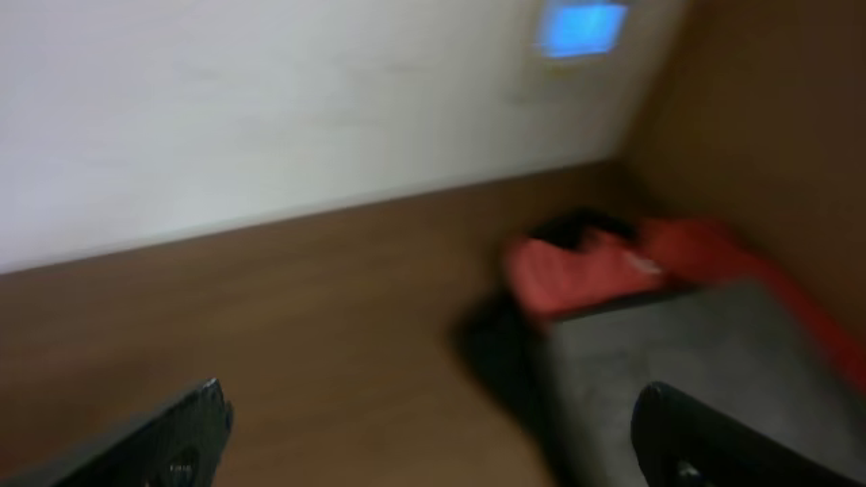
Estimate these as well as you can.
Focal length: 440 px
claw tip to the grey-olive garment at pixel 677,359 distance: 40.4 cm.
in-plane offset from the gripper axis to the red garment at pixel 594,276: 18.0 cm right, 16.4 cm down.
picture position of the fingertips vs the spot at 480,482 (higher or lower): Higher.
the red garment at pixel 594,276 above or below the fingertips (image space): Above.
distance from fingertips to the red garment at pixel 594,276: 42.9 cm.
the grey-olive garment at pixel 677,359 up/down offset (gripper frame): 20.2 cm down.
